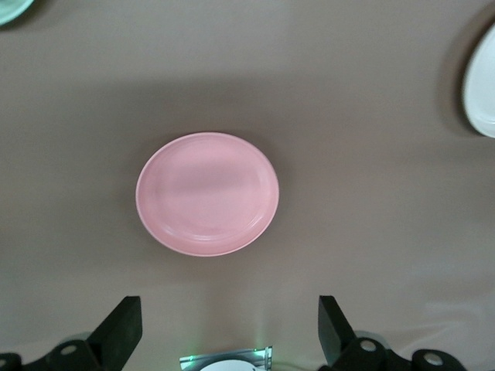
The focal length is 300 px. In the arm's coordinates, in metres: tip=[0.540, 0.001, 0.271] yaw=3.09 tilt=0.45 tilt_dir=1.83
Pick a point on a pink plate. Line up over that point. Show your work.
Pink plate: at (206, 191)
Spot straight below the gripper: (210, 137)
Offset right in the picture ~ -0.012 m
Offset up in the picture ~ -0.083 m
Picture right, in the arm's axes = (cos(yaw), sin(yaw)) = (cos(3.09), sin(3.09)) = (-0.999, 0.052)
Picture up, in the arm's axes = (-sin(yaw), cos(yaw)) = (-0.052, -0.999)
Move = offset right * picture right + offset up * picture up = -0.012 * (-0.999, 0.052) + (-0.083) * (-0.052, -0.999) = (0.016, 0.082) m
New position = tip + move = (0.540, 0.001) + (0.016, 0.082) = (0.556, 0.083) m
Length of the move = sqrt(0.016**2 + 0.082**2) = 0.084 m
Lined up before moving (within 0.02 m)? 0.084 >= 0.02, so no
